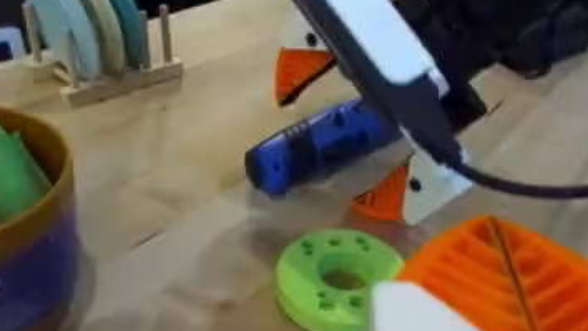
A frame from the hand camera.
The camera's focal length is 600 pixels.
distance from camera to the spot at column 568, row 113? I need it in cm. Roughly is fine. 66 centimetres
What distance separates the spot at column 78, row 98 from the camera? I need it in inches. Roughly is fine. 23 inches
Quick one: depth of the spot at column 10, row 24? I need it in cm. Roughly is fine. 150 centimetres
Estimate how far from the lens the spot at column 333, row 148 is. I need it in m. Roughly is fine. 0.51 metres
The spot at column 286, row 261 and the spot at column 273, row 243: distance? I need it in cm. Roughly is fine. 5 centimetres
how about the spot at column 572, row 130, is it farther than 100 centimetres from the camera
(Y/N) N
